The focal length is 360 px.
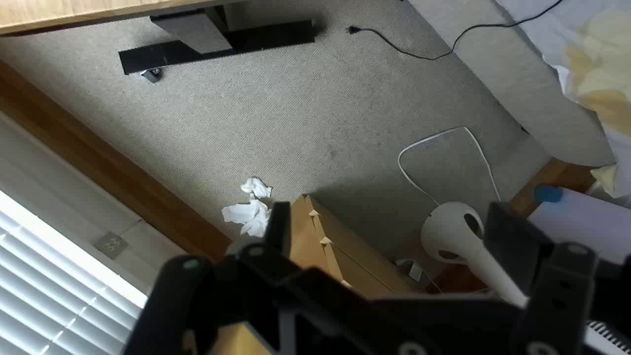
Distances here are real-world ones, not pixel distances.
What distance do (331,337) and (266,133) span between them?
1291 mm

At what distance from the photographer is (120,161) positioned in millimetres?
1309

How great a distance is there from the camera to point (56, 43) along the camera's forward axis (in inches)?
47.56

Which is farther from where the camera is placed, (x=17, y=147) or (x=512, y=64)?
(x=17, y=147)

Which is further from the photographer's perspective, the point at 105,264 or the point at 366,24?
the point at 366,24

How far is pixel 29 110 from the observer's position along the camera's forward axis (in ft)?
4.096

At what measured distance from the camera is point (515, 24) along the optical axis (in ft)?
3.026

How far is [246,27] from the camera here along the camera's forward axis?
4.123ft

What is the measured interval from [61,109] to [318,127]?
2.947 ft

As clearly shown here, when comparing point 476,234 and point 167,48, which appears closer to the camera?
point 167,48

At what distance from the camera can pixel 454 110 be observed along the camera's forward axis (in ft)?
4.608

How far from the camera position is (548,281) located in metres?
0.093

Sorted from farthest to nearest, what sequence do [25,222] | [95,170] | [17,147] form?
1. [95,170]
2. [17,147]
3. [25,222]

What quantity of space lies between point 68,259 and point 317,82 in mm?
926

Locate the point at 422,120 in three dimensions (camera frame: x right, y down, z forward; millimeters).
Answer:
(405, -226, 1397)

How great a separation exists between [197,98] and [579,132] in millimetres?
1244

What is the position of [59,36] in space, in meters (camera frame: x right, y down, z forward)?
(-0.858, -0.473, 1.204)

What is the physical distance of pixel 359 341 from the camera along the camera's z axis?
7.2cm

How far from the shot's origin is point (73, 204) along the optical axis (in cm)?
113.1

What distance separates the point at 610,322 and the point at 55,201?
1.305m

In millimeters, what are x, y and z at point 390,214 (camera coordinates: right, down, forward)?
(293, 144, 1458)

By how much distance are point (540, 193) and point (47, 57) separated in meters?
1.911

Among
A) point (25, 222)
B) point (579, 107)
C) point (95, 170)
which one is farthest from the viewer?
point (95, 170)
